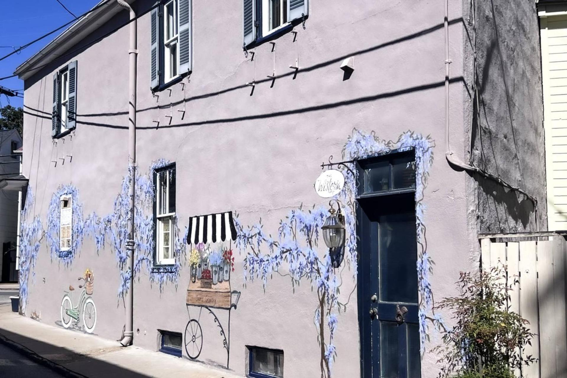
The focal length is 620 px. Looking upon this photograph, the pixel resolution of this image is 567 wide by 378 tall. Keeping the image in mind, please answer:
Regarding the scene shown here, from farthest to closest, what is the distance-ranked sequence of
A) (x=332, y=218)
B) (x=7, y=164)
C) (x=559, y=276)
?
(x=7, y=164)
(x=332, y=218)
(x=559, y=276)

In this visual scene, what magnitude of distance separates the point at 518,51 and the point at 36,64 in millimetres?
12640

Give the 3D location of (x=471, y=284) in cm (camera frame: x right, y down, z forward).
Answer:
(182, 92, 599)

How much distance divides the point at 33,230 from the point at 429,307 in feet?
41.9

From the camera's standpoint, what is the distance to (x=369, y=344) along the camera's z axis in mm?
7012

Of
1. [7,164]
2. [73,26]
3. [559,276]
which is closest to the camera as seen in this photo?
[559,276]

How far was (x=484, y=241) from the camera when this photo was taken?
610 cm

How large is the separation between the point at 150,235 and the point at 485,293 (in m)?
6.83

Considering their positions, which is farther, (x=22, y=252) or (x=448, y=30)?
(x=22, y=252)

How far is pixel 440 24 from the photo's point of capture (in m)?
6.49

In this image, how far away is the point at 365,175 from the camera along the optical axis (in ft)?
23.8

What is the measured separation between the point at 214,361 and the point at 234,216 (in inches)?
86.9

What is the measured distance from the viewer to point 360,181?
7250mm

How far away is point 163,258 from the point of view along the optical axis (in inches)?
434

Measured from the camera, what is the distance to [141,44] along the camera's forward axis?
471 inches

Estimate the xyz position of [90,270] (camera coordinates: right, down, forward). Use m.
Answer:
(-4.07, 1.72, 13.10)

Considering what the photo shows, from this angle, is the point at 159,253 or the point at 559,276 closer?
the point at 559,276

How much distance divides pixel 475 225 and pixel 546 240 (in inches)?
26.1

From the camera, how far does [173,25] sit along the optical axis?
11.1 metres

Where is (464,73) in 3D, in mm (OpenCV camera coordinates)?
(1841, -1173, 6301)

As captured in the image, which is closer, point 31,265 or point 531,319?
point 531,319

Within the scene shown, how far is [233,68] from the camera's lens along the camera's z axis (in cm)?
941

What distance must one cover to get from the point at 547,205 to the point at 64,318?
34.8ft
